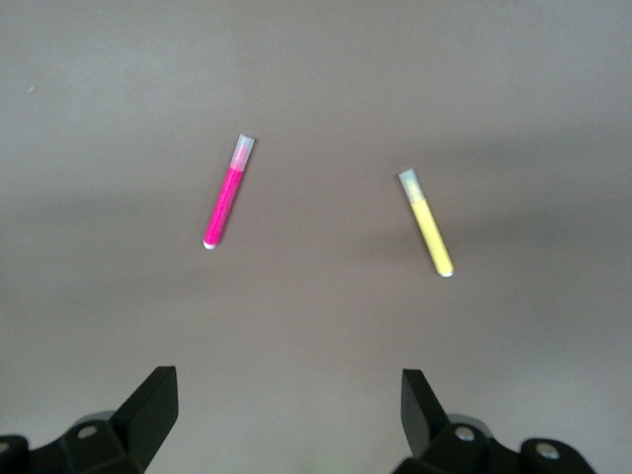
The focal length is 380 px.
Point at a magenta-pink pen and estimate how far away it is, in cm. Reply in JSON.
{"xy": [244, 143], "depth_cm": 39.3}
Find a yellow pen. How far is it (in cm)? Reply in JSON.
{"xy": [420, 206], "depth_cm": 41.6}
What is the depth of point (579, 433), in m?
0.525
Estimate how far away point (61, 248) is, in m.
0.446
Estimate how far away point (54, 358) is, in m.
0.502
